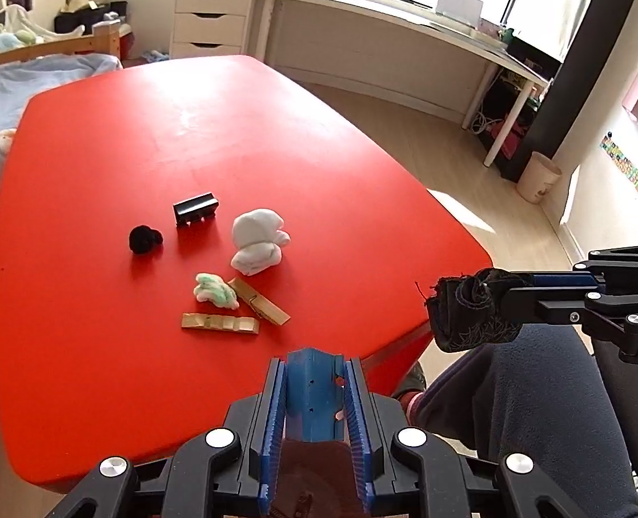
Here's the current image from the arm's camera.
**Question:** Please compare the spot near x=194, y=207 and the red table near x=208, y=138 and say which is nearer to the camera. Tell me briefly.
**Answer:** Pretty sure it's the spot near x=194, y=207.

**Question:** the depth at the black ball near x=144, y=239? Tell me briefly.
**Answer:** 0.277 m, roughly.

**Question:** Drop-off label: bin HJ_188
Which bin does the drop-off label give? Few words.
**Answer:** Bin HJ_188

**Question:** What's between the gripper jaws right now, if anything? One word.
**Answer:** Nothing

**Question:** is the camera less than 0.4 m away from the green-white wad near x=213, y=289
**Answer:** yes

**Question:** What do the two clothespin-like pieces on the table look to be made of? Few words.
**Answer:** Light-coloured wood

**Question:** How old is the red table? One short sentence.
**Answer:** I can't tell its age from a photo.

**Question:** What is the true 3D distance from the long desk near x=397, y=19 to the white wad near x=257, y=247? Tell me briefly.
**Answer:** 1.403 m or so.

